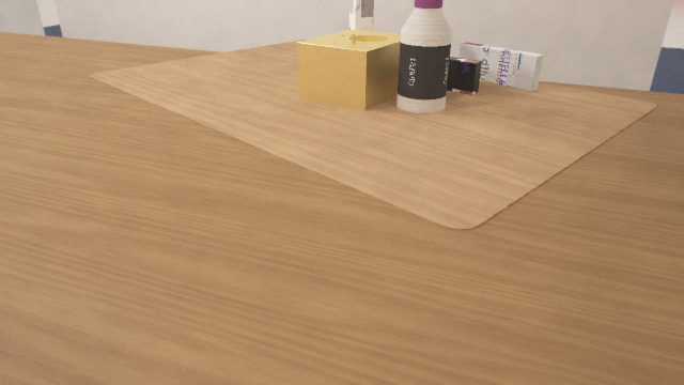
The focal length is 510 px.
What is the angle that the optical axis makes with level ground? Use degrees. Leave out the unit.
26
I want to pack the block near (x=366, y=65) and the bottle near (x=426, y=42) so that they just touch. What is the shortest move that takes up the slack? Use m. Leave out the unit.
0.015
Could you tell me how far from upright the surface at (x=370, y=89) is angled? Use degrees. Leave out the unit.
0
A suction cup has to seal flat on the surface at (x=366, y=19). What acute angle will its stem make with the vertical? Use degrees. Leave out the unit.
90
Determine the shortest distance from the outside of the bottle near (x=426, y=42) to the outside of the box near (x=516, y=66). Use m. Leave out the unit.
0.126
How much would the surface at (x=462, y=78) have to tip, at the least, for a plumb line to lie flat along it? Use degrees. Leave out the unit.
0
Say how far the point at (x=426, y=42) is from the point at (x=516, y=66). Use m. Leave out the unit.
0.182
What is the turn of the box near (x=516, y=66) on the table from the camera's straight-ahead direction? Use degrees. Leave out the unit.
43
